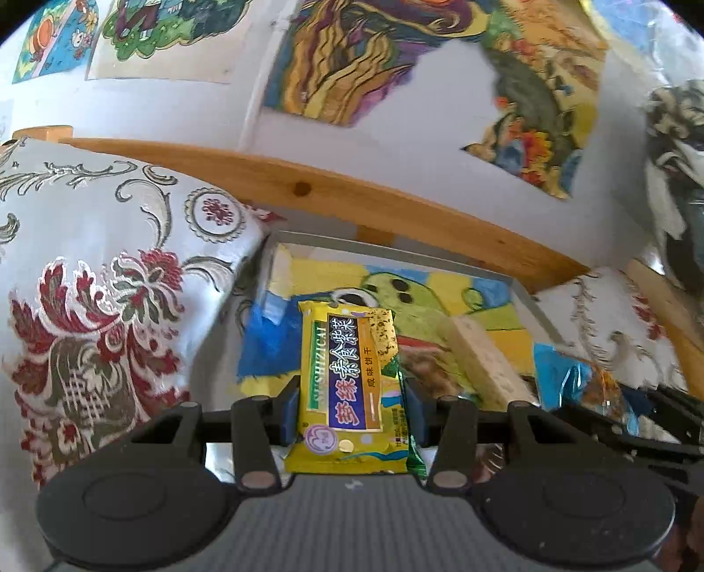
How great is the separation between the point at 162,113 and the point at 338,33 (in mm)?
268

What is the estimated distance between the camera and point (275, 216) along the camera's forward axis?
1.239ft

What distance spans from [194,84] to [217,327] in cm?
34.9

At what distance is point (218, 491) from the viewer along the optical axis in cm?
5.3

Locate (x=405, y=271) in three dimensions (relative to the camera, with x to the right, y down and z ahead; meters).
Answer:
(0.067, -0.043, 0.419)

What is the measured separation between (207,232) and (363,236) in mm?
206

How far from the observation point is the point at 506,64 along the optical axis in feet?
1.184

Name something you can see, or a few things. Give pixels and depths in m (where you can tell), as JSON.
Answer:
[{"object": "yellow biscuit pack", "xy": [350, 387], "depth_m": 0.136}, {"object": "blue wrapper", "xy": [556, 372]}, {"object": "pale bar", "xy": [486, 365], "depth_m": 0.283}, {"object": "grey tray", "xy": [535, 308], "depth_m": 0.405}]

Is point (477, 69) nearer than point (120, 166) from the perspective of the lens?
No

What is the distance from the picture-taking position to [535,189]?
47.2cm

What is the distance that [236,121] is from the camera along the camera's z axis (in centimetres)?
37.2

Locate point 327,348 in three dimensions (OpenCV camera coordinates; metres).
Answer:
(-0.013, 0.020, 0.148)

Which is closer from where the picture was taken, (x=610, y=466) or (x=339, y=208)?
(x=610, y=466)

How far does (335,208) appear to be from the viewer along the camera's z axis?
38.8 centimetres

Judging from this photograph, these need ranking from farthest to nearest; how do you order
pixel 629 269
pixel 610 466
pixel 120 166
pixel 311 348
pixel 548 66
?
pixel 629 269, pixel 548 66, pixel 120 166, pixel 311 348, pixel 610 466

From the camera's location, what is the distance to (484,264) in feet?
1.473

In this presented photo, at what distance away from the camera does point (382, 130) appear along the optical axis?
408 millimetres

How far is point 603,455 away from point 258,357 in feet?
0.695
